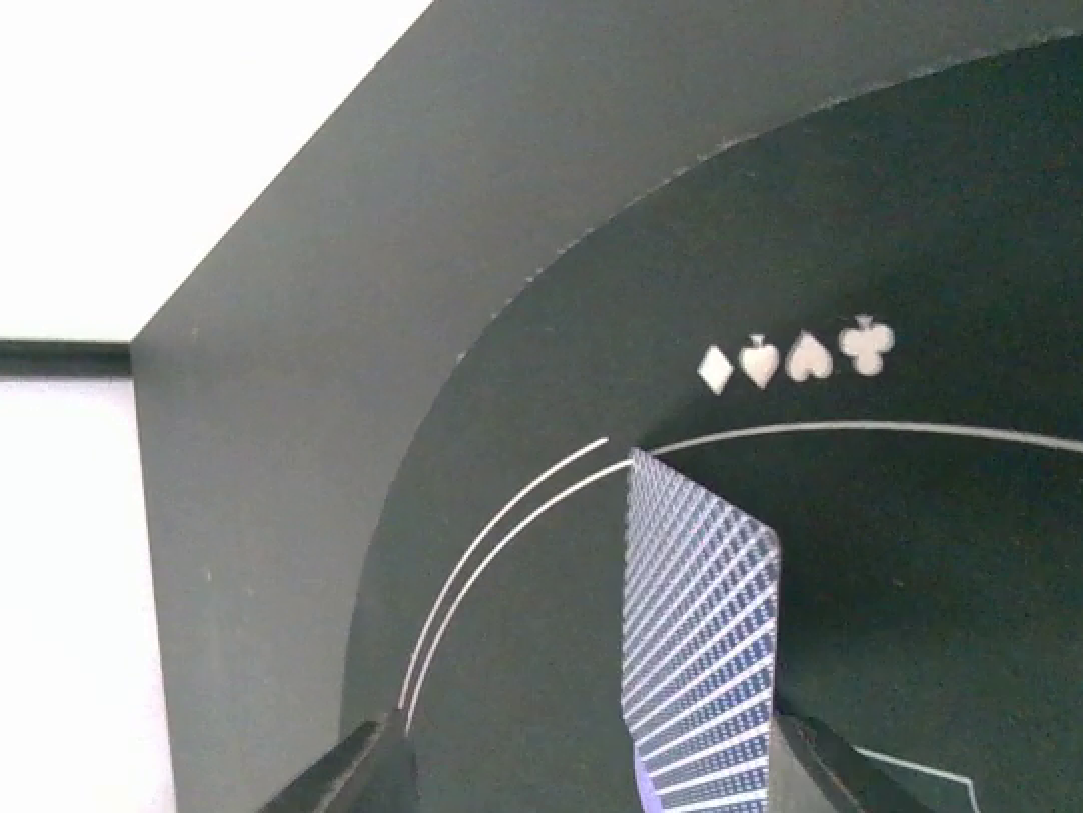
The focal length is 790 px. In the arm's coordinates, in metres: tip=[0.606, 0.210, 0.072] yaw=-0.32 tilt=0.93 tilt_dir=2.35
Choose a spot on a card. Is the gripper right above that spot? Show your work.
Card: at (707, 683)
Where the gripper would land: (857, 659)
Gap right in the picture ≈ -0.025 m
Gap up in the picture ≈ -0.008 m
Picture right, in the arm's axes = (cos(yaw), sin(yaw)) = (cos(-0.32), sin(-0.32)) = (0.949, -0.315)
Picture up, in the arm's axes = (-sin(yaw), cos(yaw)) = (0.315, 0.949)
Move = gap right * picture right + gap up * picture up = -0.025 * (0.949, -0.315) + (-0.008) * (0.315, 0.949) = (-0.026, 0.000) m
Goal = tip + move = (0.606, 0.210) + (-0.026, 0.000) = (0.580, 0.210) m
Distance to move = sqrt((-0.026)^2 + 0.000^2) = 0.026 m
Lined up (within 0.02 m)? 0.026 >= 0.02, so no
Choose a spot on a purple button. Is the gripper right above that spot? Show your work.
Purple button: at (649, 805)
Where the gripper would land: (857, 659)
Gap right in the picture ≈ -0.051 m
Gap up in the picture ≈ -0.045 m
Picture right, in the arm's axes = (cos(yaw), sin(yaw)) = (cos(-0.32), sin(-0.32)) = (0.949, -0.315)
Picture up, in the arm's axes = (-sin(yaw), cos(yaw)) = (0.315, 0.949)
Move = gap right * picture right + gap up * picture up = -0.051 * (0.949, -0.315) + (-0.045) * (0.315, 0.949) = (-0.063, -0.027) m
Goal = tip + move = (0.606, 0.210) + (-0.063, -0.027) = (0.543, 0.183) m
Distance to move = sqrt((-0.063)^2 + (-0.027)^2) = 0.069 m
Lined up (within 0.02 m)? 0.069 >= 0.02, so no
